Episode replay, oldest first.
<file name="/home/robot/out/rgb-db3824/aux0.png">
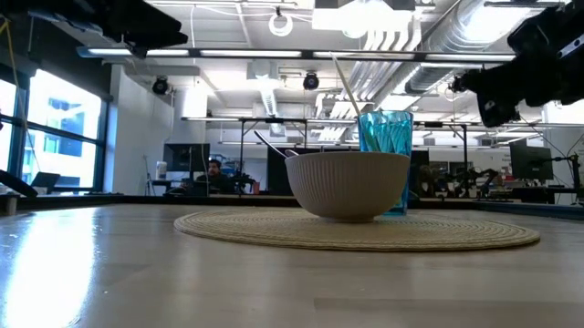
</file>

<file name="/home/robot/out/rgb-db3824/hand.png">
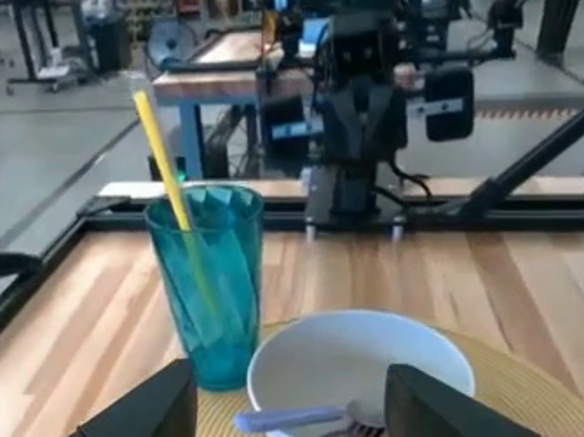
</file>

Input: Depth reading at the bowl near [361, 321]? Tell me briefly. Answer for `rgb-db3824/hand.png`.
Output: The camera is 45.8 cm from the bowl near [361, 321].
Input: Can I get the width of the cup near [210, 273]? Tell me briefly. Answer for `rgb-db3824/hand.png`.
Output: Around 7.4 cm, I'd say.
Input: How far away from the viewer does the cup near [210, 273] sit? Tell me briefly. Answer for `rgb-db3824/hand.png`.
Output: That's 43.1 cm.
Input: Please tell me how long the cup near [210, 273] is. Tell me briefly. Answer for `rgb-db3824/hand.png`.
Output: Around 17.7 cm, longest side.
